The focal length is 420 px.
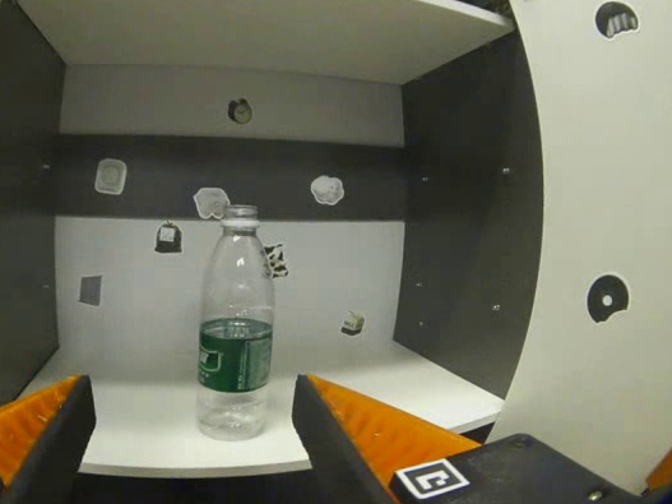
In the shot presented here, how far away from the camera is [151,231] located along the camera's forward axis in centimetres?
46.5

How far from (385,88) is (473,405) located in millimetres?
488

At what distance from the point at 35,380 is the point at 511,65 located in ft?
2.098

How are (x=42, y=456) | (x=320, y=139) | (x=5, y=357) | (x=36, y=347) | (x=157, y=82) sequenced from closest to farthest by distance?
(x=42, y=456) < (x=5, y=357) < (x=36, y=347) < (x=157, y=82) < (x=320, y=139)

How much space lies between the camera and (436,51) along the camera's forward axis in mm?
436

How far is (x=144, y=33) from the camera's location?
0.337 meters

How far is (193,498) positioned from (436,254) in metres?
0.472

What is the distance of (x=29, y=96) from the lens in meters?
0.280

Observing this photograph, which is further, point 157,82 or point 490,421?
point 157,82

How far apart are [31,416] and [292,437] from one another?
0.287 meters

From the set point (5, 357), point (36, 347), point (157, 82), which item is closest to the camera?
point (5, 357)

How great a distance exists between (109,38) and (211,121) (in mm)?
177

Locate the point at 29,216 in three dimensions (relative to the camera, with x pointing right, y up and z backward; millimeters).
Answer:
(-302, 34, -322)

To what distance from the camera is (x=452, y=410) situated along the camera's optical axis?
39.6 cm

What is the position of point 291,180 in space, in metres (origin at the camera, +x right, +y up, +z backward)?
(-0.057, 0.106, -0.528)

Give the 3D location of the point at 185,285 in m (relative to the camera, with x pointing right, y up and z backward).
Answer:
(-0.189, -0.051, -0.495)

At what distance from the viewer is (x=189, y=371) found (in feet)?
1.518

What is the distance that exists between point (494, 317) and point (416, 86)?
1.199 ft

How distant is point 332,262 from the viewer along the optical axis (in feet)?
1.876

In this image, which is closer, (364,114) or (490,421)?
(490,421)

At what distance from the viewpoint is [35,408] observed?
0.100 meters

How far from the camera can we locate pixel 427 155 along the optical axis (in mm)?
544

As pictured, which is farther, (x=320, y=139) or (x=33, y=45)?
(x=320, y=139)
